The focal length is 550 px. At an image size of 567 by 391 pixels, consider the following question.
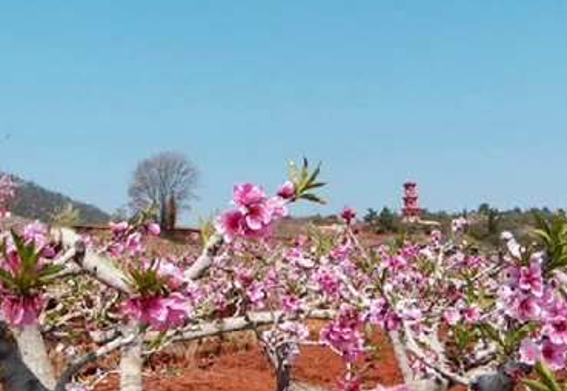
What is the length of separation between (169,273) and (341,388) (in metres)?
0.53

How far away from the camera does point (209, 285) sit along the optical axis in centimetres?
633

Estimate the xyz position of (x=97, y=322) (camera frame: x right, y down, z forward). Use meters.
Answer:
(-1.37, 0.94, 4.00)

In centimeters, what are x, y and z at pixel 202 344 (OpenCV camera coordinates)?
(-141, 257, 937)

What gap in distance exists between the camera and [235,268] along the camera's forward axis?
157 inches

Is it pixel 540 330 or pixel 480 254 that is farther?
pixel 480 254

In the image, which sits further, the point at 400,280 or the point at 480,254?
the point at 480,254

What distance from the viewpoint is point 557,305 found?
141 centimetres

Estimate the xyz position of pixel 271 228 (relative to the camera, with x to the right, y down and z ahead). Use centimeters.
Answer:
(-4, 10, 156)

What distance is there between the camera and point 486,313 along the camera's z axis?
318 centimetres

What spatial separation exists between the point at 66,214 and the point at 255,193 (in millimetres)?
2658

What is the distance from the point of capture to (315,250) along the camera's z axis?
4.56m

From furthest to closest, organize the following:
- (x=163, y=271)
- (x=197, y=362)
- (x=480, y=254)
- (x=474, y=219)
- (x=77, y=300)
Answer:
(x=474, y=219) → (x=197, y=362) → (x=480, y=254) → (x=77, y=300) → (x=163, y=271)

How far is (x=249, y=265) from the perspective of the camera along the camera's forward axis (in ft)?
15.8

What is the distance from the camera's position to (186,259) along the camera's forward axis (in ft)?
24.2

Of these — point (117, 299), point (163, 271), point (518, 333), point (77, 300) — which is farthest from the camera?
point (77, 300)

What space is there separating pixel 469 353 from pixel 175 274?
1.84 m

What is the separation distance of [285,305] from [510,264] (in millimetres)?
2273

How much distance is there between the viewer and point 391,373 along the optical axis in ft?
27.9

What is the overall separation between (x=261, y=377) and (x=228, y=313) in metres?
1.09

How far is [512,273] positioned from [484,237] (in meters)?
17.7

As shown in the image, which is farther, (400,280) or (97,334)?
(400,280)

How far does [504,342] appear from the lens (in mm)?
1683
